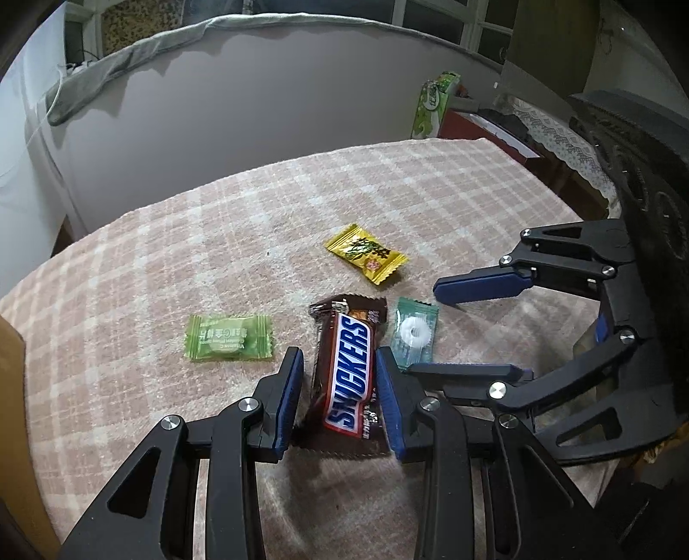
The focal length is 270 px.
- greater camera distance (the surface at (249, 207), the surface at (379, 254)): The surface at (249, 207)
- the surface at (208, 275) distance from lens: 15.2 cm
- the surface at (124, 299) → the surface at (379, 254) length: 17.2 cm
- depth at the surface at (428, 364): 11.2 cm
